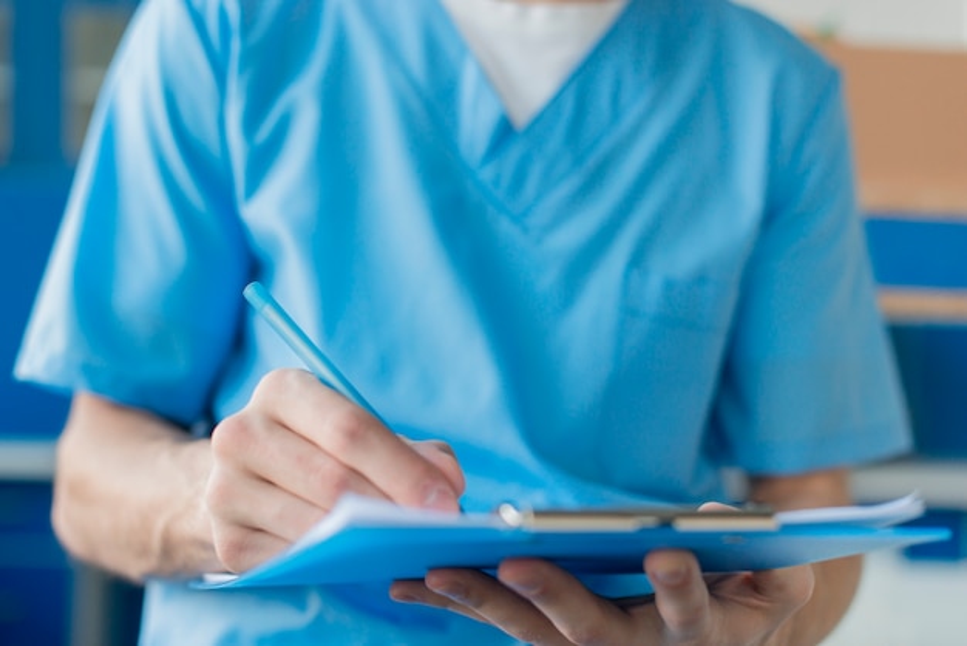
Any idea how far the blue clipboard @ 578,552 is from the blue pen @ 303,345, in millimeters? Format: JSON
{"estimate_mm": 159}
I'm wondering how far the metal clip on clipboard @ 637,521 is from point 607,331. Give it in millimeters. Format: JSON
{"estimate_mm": 404}
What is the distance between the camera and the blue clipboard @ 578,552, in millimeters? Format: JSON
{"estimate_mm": 854}
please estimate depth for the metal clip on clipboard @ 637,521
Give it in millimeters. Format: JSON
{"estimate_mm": 799}
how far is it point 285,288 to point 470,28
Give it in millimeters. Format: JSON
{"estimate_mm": 208}
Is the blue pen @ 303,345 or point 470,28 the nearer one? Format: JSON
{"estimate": "blue pen @ 303,345"}
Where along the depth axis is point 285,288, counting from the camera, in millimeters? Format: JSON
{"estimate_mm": 1173}
